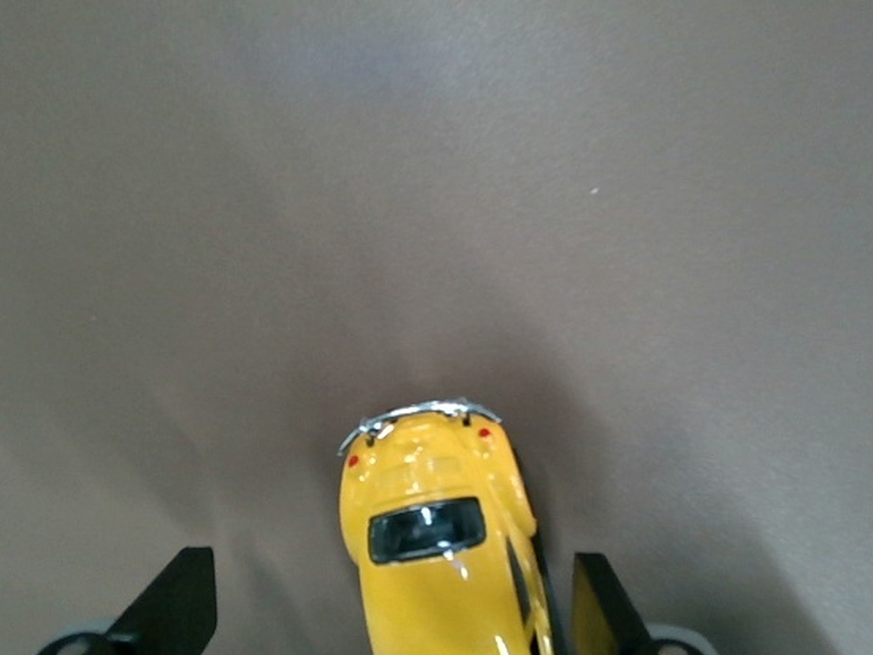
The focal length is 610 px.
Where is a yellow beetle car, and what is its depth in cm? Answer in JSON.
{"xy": [438, 518], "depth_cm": 13.6}
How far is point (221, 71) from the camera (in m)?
0.157
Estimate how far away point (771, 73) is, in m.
0.147
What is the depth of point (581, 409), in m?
0.161
